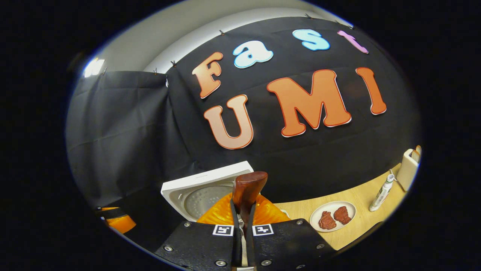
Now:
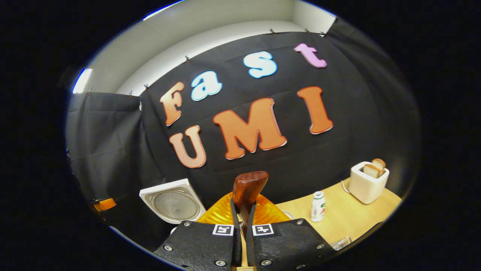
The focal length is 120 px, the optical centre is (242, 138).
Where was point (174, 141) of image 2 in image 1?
[210, 116]
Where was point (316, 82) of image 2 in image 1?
[367, 64]
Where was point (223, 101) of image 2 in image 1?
[277, 69]
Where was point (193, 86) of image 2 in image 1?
[235, 55]
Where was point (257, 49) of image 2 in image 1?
[303, 27]
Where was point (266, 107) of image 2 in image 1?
[329, 79]
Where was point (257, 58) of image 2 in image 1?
[307, 34]
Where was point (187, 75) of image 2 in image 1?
[226, 46]
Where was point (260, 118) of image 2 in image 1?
[325, 89]
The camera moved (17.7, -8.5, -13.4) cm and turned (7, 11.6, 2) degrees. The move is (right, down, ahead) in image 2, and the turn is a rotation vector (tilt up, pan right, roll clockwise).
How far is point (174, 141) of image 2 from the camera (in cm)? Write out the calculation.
Match in image 1: (210, 116)
Lens distortion: too large to triangulate
Depth ≈ 82.5 cm
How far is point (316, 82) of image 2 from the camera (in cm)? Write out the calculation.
Match in image 1: (367, 64)
Lens distortion: too large to triangulate
Depth ≈ 55.8 cm
